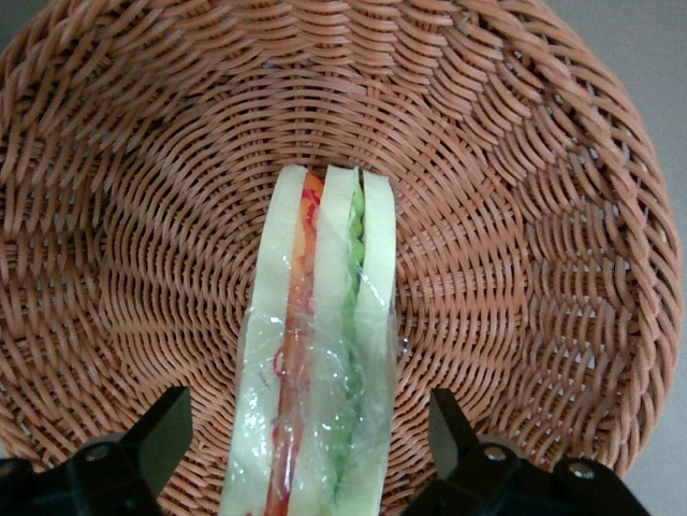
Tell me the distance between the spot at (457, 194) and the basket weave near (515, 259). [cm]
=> 4.1cm
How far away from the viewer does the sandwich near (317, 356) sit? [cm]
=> 13.0cm
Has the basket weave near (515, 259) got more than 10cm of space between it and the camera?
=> Yes
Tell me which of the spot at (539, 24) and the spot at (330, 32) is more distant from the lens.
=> The spot at (330, 32)
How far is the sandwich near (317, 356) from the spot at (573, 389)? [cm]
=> 12.0cm
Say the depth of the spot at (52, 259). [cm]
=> 19.9cm
